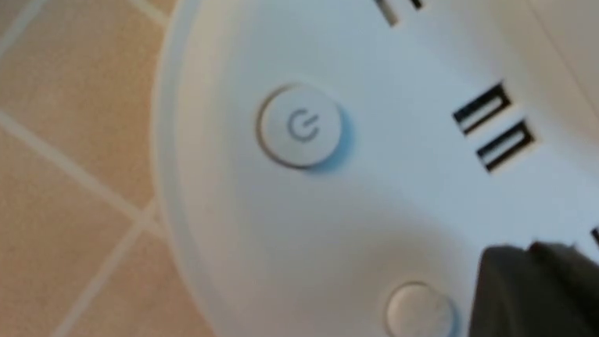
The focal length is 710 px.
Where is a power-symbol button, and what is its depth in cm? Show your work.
Position in the image: (302, 126)
Edges: (271, 98), (329, 156)
Apparent span = √((329 − 271)² + (156 − 98)²) = 82 px
Real span ≈ 1.5 cm
Depth = focal length × real span ÷ apparent span = 710 × 1.5 ÷ 82 = 13.0 cm
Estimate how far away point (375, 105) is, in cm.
13.3
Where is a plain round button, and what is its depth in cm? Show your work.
Position in the image: (419, 316)
Edges: (388, 302), (455, 336)
Apparent span = √((455 − 388)² + (336 − 302)²) = 75 px
Real span ≈ 1.5 cm
Depth = focal length × real span ÷ apparent span = 710 × 1.5 ÷ 75 = 14.2 cm
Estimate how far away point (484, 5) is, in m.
0.137
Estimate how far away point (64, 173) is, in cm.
15.3
